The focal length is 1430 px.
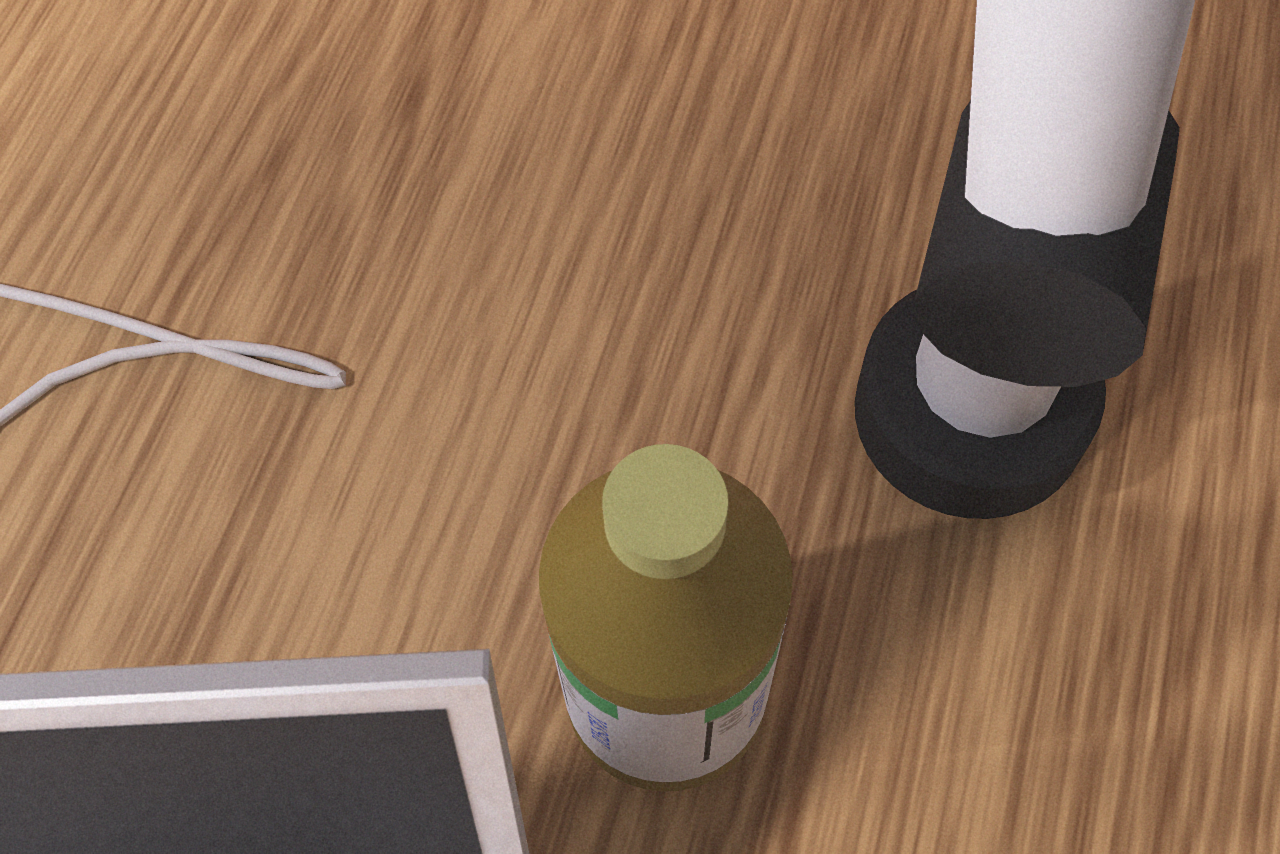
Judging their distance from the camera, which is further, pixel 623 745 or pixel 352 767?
pixel 623 745

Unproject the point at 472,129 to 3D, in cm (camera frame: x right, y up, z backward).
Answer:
(-7.0, 12.4, -59.6)

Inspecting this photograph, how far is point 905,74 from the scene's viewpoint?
60.5 cm

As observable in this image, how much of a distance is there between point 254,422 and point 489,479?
93 millimetres

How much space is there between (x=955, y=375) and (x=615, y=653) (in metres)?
0.167

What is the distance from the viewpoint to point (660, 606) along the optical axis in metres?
0.355

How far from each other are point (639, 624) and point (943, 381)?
0.168 m

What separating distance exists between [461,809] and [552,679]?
186 millimetres

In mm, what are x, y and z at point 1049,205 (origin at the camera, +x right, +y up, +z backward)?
(107, 58, -372)

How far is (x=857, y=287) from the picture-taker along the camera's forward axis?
55.9 cm

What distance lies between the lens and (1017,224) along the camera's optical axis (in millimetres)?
384

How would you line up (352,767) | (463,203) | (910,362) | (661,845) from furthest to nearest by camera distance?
(463,203) → (910,362) → (661,845) → (352,767)

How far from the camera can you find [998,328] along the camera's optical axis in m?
0.411

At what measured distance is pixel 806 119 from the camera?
595 mm

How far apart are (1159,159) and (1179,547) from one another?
0.165 meters

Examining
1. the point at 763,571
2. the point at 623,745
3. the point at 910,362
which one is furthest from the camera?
the point at 910,362

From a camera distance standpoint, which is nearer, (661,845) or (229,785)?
(229,785)

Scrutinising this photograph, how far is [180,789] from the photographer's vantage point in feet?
0.970

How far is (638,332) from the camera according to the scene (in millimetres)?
552

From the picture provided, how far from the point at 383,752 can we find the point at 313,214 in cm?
33.8

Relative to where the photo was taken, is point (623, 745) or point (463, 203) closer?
point (623, 745)

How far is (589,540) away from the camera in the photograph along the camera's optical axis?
36.6 cm

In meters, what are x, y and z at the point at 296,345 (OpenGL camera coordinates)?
(-0.133, 0.032, -0.552)
